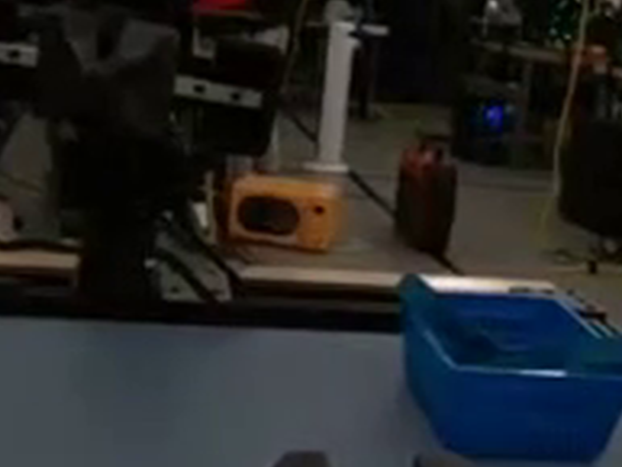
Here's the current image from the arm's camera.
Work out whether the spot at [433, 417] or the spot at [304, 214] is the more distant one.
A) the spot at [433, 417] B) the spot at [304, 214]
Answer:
B
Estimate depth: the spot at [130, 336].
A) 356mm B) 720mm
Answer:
B
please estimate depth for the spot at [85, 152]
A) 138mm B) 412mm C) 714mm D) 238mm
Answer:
C
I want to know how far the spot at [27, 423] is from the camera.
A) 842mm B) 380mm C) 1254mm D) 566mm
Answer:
D
